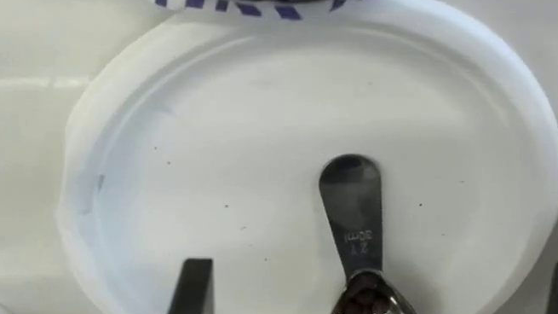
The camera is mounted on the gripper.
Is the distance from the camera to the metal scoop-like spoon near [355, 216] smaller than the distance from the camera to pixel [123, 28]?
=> no
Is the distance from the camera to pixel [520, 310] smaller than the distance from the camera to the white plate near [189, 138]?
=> no
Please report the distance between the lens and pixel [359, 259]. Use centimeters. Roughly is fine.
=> 31 centimeters
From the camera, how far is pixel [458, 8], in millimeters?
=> 249 millimeters
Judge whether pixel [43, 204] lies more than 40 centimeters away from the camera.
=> no
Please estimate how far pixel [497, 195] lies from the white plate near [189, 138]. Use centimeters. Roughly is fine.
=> 14 centimeters
